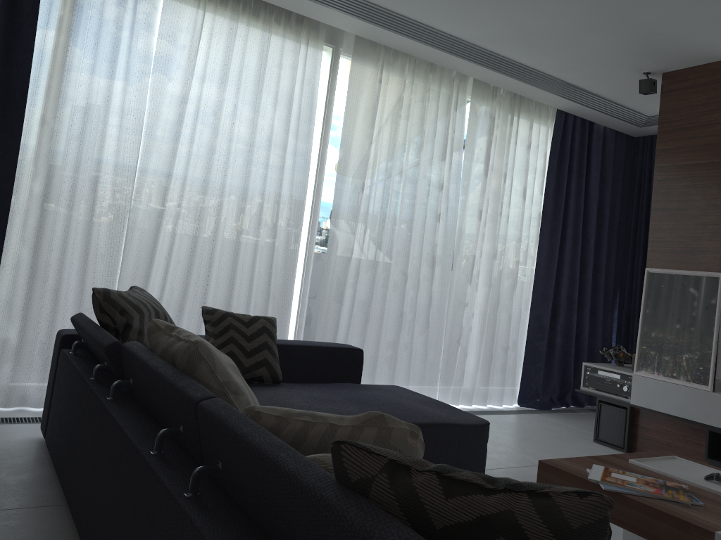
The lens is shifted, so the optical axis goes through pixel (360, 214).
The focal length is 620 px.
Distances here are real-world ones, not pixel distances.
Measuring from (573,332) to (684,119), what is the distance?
2.15 meters

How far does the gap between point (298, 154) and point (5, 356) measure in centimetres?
206

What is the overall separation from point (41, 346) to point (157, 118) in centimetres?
141

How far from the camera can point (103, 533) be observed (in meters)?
1.65

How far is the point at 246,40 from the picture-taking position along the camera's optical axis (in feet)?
13.0

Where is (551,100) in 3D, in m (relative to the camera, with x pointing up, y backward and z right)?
(0.95, -5.17, 1.59)

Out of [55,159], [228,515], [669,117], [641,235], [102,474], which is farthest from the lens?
[641,235]

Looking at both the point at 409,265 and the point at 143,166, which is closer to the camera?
the point at 143,166

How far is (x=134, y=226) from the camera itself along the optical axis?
11.7ft

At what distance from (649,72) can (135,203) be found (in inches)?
137

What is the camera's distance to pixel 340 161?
14.0 ft

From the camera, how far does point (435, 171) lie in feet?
15.5

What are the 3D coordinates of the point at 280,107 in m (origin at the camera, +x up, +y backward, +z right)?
(0.71, -4.11, -0.53)

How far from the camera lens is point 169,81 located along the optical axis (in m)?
3.71

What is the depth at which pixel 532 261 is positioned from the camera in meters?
5.27

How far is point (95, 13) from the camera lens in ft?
11.5

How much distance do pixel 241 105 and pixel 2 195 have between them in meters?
1.46

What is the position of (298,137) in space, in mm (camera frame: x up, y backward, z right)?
(518, -4171, -413)

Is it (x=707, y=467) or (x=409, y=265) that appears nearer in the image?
(x=707, y=467)

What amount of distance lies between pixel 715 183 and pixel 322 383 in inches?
106

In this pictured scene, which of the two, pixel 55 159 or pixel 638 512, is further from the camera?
pixel 55 159

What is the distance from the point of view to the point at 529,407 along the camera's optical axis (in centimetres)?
513

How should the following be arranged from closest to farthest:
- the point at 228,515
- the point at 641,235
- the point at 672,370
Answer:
the point at 228,515, the point at 672,370, the point at 641,235
